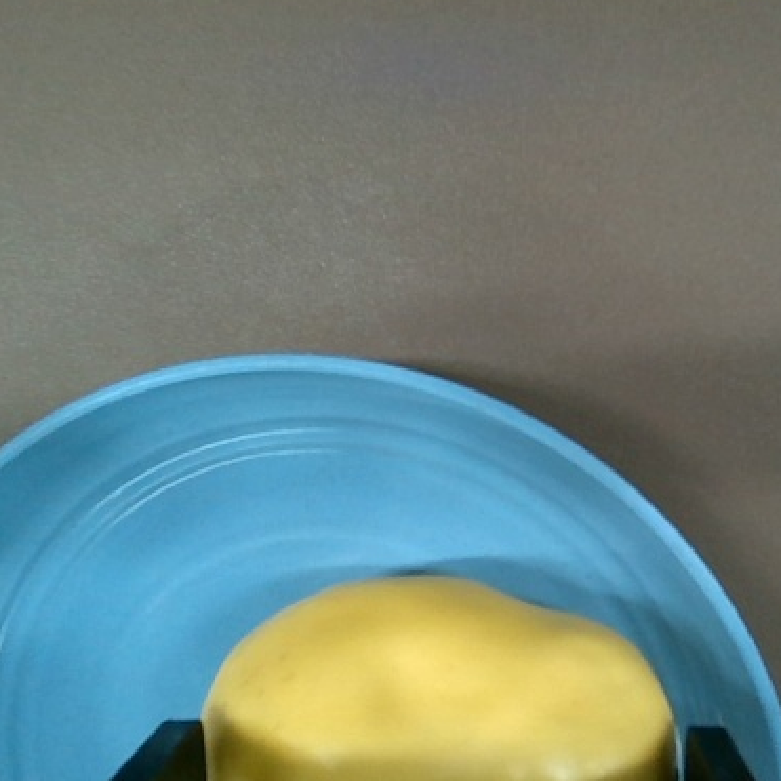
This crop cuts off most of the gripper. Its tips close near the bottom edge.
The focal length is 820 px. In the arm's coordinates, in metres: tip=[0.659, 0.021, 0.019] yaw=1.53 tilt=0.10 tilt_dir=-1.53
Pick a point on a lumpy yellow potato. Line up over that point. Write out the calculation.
Lumpy yellow potato: pixel (443, 750)
Going straight down, the gripper lands at: (452, 743)
Gap right in the picture: about 0.003 m
Gap up in the picture: about 0.012 m
Picture right, in the arm's axes = (cos(yaw), sin(yaw)) = (cos(1.53), sin(1.53)) = (0.041, 0.999)
Picture up, in the arm's axes = (-sin(yaw), cos(yaw)) = (-0.999, 0.041)
Move = gap right * picture right + gap up * picture up = 0.003 * (0.041, 0.999) + 0.012 * (-0.999, 0.041) = (-0.012, 0.003) m
Goal = tip + move = (0.659, 0.021) + (-0.012, 0.003) = (0.647, 0.024) m
Distance to move = sqrt((-0.012)^2 + 0.003^2) = 0.012 m
Lined up before moving (within 0.02 m)? 0.012 < 0.02, so yes
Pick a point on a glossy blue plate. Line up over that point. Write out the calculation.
Glossy blue plate: pixel (64, 611)
Going straight down, the gripper lands at: (452, 743)
Gap right in the picture: about -0.085 m
Gap up in the picture: about 0.025 m
Picture right, in the arm's axes = (cos(yaw), sin(yaw)) = (cos(1.53), sin(1.53)) = (0.041, 0.999)
Picture up, in the arm's axes = (-sin(yaw), cos(yaw)) = (-0.999, 0.041)
Move = gap right * picture right + gap up * picture up = -0.085 * (0.041, 0.999) + 0.025 * (-0.999, 0.041) = (-0.028, -0.084) m
Goal = tip + move = (0.659, 0.021) + (-0.028, -0.084) = (0.631, -0.063) m
Distance to move = sqrt((-0.028)^2 + (-0.084)^2) = 0.089 m
Lined up before moving (within 0.02 m)? 0.089 >= 0.02, so no
